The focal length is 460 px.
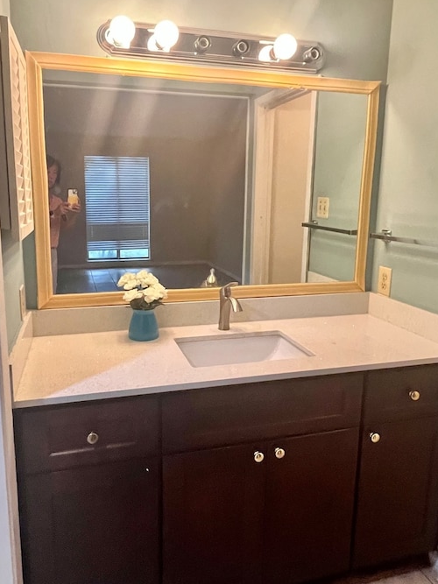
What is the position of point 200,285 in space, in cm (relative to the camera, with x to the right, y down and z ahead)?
(-8, -3, 185)

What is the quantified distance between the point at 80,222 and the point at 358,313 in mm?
1246

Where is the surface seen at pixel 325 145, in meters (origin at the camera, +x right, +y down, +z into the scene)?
(0.45, -0.62, 1.95)

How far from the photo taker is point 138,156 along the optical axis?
168cm

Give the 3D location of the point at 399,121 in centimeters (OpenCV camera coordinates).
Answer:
(73, -69, 188)

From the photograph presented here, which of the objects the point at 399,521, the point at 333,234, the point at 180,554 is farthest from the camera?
the point at 333,234

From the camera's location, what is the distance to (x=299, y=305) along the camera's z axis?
1987 mm

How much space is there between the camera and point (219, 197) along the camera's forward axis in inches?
71.2

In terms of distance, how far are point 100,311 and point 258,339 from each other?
617mm

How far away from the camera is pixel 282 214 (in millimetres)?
1947

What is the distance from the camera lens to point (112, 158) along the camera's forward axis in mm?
1651

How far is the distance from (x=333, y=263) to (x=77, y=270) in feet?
3.56

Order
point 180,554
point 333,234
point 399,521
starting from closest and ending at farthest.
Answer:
point 180,554 → point 399,521 → point 333,234

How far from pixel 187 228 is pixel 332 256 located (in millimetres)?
669

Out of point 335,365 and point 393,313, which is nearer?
point 335,365

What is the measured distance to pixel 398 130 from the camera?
1.88 meters

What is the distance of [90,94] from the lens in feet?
5.19

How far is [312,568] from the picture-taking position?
1.63 metres

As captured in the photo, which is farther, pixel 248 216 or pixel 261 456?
pixel 248 216

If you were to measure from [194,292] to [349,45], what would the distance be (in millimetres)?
1183

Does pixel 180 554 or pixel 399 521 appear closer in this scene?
pixel 180 554

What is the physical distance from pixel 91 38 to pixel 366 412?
158cm

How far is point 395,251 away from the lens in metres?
1.93
